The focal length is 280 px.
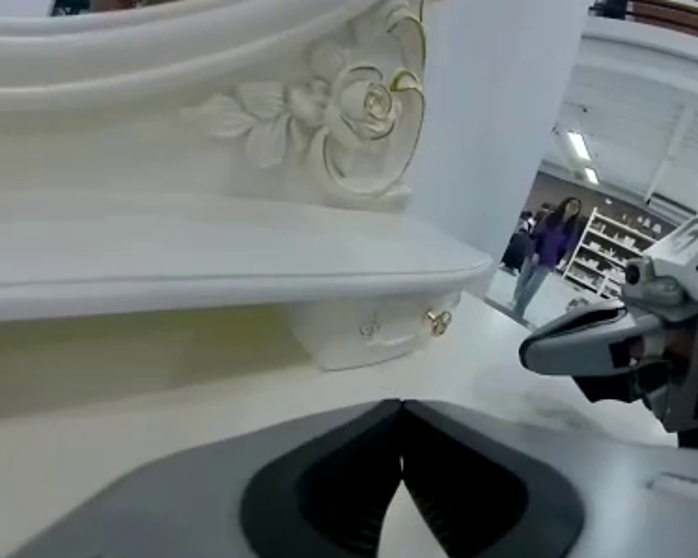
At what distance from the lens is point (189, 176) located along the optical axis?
0.183 meters

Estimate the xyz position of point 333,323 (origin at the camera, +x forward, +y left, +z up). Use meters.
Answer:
(0.190, 0.011, -0.030)

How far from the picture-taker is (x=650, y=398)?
0.465 ft

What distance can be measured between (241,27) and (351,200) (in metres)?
0.176

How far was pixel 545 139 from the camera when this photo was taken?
23.09 inches

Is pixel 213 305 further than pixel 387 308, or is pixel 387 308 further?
pixel 387 308

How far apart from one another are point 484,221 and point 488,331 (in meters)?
0.309

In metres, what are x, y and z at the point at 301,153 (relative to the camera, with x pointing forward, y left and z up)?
(0.224, 0.042, 0.103)

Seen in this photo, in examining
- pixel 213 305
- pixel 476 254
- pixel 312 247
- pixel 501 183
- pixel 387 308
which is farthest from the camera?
pixel 501 183

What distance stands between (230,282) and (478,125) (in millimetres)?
428

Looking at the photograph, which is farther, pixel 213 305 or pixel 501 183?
pixel 501 183

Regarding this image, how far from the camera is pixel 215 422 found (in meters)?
0.151

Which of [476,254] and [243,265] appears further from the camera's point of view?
[476,254]

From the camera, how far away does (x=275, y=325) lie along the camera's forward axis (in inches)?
9.46

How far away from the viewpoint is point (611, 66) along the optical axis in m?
1.423

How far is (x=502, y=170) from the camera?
0.496 metres

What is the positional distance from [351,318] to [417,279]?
5.2 cm

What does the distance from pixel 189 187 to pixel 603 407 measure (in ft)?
1.506

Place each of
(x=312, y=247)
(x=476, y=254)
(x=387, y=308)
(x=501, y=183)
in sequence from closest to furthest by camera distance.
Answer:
(x=312, y=247) < (x=387, y=308) < (x=476, y=254) < (x=501, y=183)

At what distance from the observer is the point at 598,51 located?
1.459m

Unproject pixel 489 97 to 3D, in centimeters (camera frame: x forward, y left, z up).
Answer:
(35.0, -21.0, 28.3)

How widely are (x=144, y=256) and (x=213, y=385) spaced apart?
10.3 centimetres

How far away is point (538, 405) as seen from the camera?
225mm
